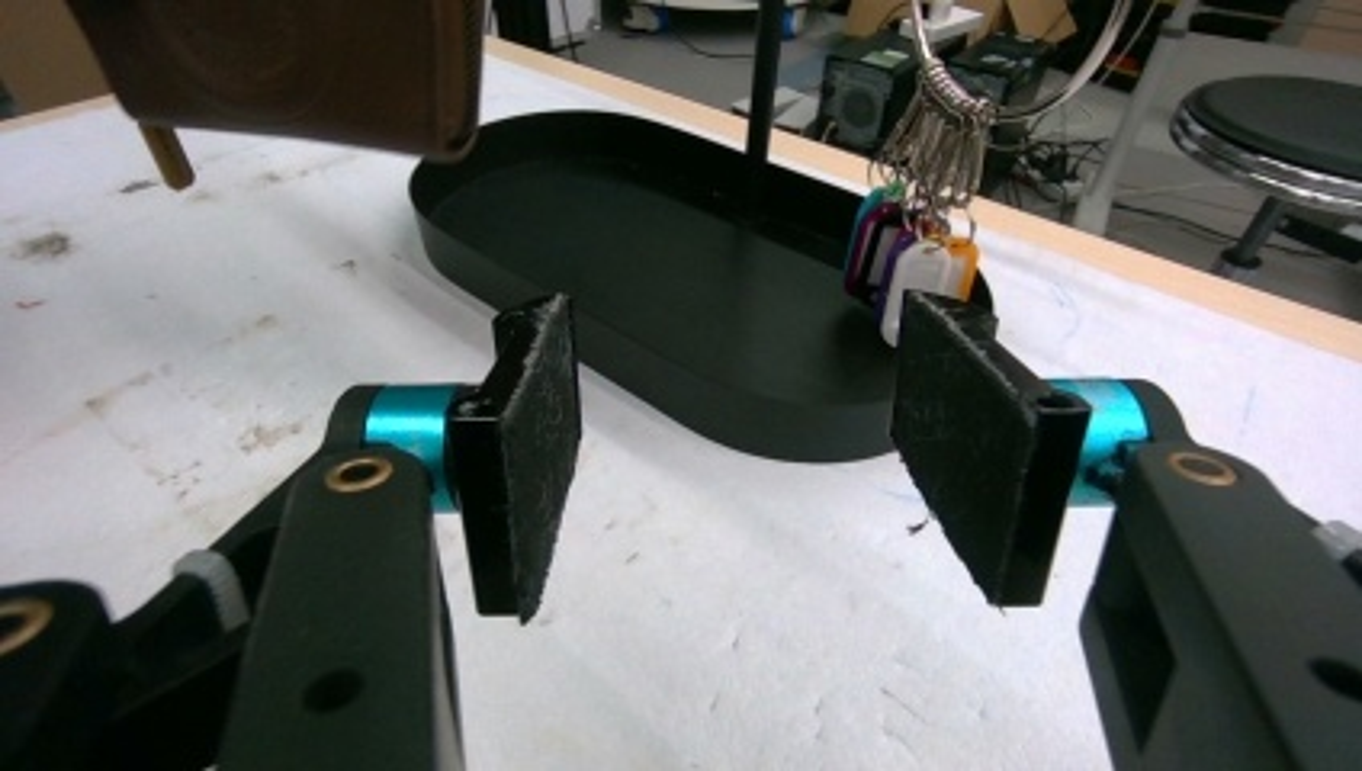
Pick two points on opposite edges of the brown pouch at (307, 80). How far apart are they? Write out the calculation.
Actual size ≈ 10.4 cm
Edges: (107, 80), (477, 80)
Size in the image = 477 - 107 = 370 px
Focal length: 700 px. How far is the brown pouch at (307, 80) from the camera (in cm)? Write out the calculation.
Depth = focal length × actual size / size in the image = 700 × 10.4 / 370 = 19.7 cm
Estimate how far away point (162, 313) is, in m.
0.31
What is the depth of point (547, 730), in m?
0.18
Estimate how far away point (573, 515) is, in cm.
23.6
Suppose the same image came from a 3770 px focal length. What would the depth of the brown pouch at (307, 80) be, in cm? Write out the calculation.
Depth = focal length × actual size / size in the image = 3770 × 10.4 / 370 = 106.0 cm
